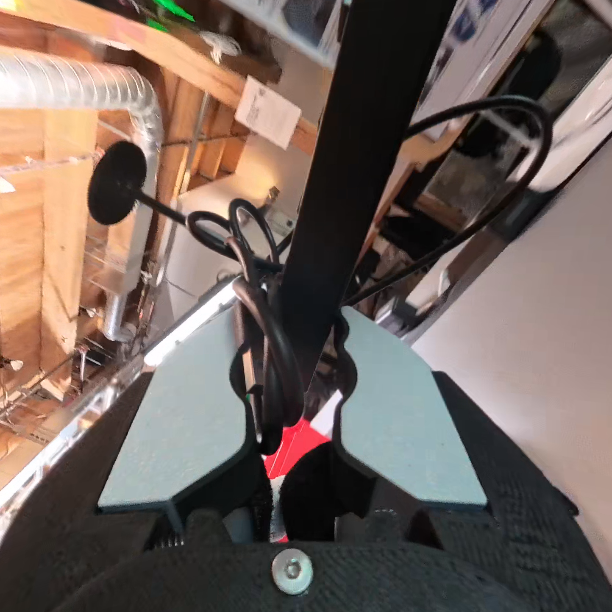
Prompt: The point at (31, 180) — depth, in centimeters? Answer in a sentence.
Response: In this image, the depth of the point at (31, 180) is roughly 314.1 centimeters.

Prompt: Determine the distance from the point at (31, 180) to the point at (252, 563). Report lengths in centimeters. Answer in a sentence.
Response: The actual distance between the point at (31, 180) and the point at (252, 563) is close to 413.0 centimeters.

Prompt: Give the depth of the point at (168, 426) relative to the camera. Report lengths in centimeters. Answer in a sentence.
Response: The point at (168, 426) lies at roughly 7.4 centimeters from the camera.

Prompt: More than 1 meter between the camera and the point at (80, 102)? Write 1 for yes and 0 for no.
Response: 1

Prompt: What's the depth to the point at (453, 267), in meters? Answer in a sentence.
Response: Seen from the camera, the point at (453, 267) lies at a depth of 0.651 meters.

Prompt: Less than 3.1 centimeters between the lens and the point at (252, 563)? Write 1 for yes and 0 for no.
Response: 0

